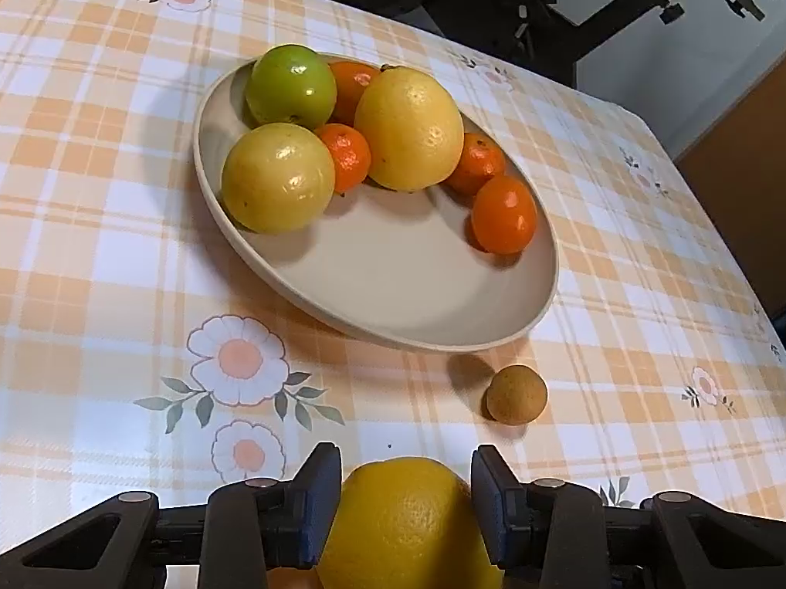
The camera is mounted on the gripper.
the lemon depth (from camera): 13.7 centimeters
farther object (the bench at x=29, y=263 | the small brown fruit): the small brown fruit
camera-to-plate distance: 25.7 centimeters
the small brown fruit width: 2.7 centimeters
